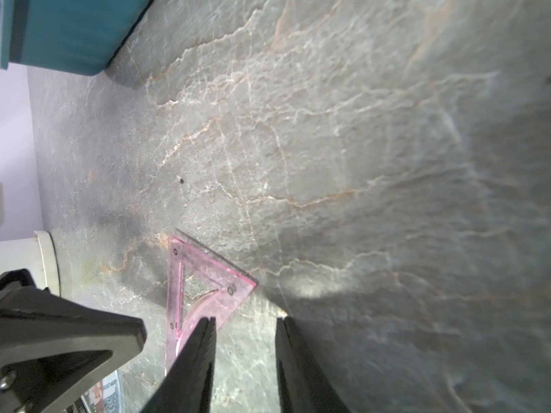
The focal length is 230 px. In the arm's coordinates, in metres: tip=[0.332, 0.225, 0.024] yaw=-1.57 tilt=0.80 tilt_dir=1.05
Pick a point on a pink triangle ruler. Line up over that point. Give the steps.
Pink triangle ruler: pixel (231, 284)
Going straight down, the gripper lands at: (267, 315)
Offset right in the image ~ -0.023 m
Offset up in the image ~ 0.007 m
Image right, in the arm's axes = (cos(yaw), sin(yaw)) = (cos(-1.57), sin(-1.57)) = (0.001, -1.000)
Image up, in the arm's axes = (-sin(yaw), cos(yaw)) = (1.000, 0.001)
Move = offset right * image right + offset up * image up = -0.023 * (0.001, -1.000) + 0.007 * (1.000, 0.001) = (0.007, 0.023) m
Goal = tip + move = (0.332, 0.225) + (0.007, 0.023) = (0.339, 0.248) m
Distance to move = sqrt(0.007**2 + 0.023**2) = 0.024 m
Lined up before the move (within 0.02 m)? 0.024 >= 0.02, so no
